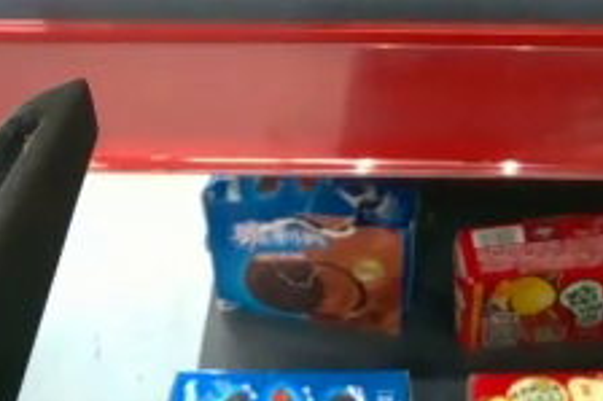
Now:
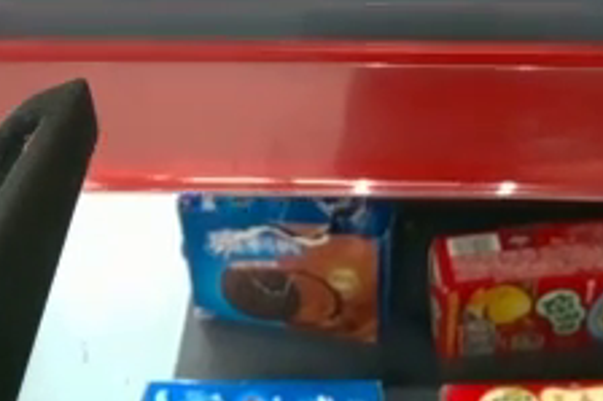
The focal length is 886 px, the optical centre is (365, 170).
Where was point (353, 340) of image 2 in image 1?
[378, 332]
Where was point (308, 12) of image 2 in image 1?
out of view
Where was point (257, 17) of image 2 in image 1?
out of view
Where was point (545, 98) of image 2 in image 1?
out of view
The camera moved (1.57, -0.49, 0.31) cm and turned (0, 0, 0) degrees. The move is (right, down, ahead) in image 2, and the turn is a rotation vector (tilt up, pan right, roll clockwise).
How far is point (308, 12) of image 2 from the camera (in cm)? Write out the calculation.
In image 1: out of view, so can't triangulate
Estimated depth ~ 20.7 cm
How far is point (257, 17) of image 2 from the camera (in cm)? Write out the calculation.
In image 1: out of view, so can't triangulate
Estimated depth ~ 20.8 cm
